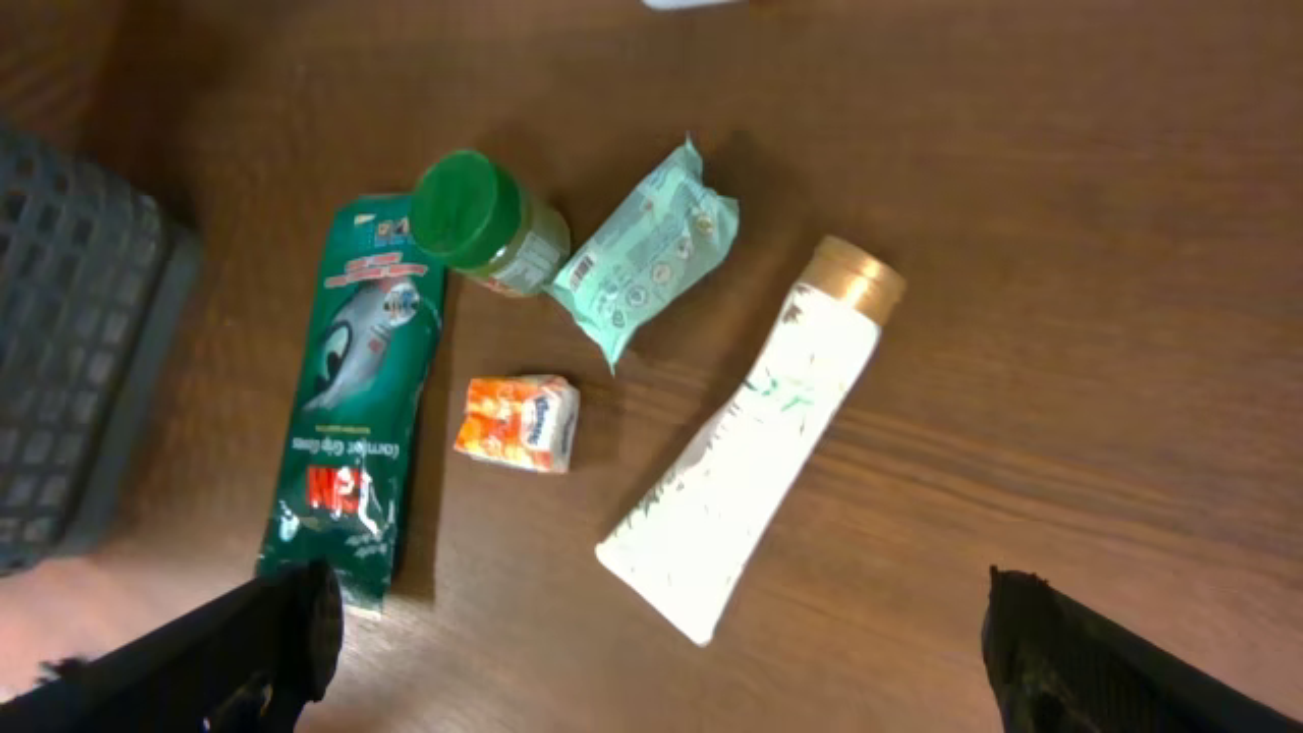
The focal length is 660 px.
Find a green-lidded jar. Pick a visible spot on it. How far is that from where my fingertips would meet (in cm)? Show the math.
Where the fingertips would meet: pixel (644, 607), depth ≈ 9.5 cm
Green-lidded jar: pixel (485, 227), depth ≈ 37.1 cm
Forward = object depth - fingertip depth = 37.1 - 9.5 = 27.6 cm
Right of the fingertips ≈ -9.0 cm
Down from the fingertips ≈ -11.2 cm
Distance = √(forward² + right² + down²) = √(27.6² + (-9.0)² + (-11.2)²) = 31.1 cm
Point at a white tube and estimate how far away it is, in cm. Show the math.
Pixel: (676, 550)
Edge pixels: (647, 602), (891, 270)
Size in the image = √((891 - 647)² + (602 - 270)²) = 412 px
Actual size ≈ 21.2 cm
Depth = focal length · actual size / size in the image = 660 · 21.2 / 412 = 34.0 cm
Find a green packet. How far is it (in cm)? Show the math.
Pixel: (662, 241)
Edge pixels: (579, 322), (712, 191)
Size in the image = √((712 - 579)² + (322 - 191)²) = 187 px
Actual size ≈ 11.2 cm
Depth = focal length · actual size / size in the image = 660 · 11.2 / 187 = 39.5 cm
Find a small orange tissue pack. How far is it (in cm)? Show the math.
Pixel: (522, 408)
Edge pixels: (509, 466), (528, 378)
Size in the image = √((528 - 509)² + (466 - 378)²) = 90 px
Actual size ≈ 5.4 cm
Depth = focal length · actual size / size in the image = 660 · 5.4 / 90 = 39.6 cm
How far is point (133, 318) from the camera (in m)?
0.582
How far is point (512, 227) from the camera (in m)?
0.385
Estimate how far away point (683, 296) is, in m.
0.404
